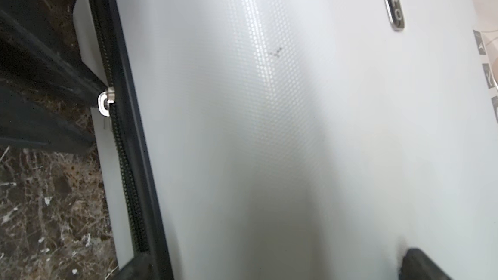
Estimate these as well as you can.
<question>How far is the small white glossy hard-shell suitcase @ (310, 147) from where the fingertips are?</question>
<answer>40 millimetres.</answer>
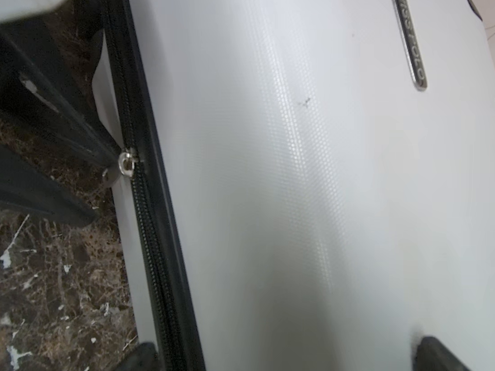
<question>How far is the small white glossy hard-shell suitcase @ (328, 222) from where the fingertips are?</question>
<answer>41 millimetres.</answer>
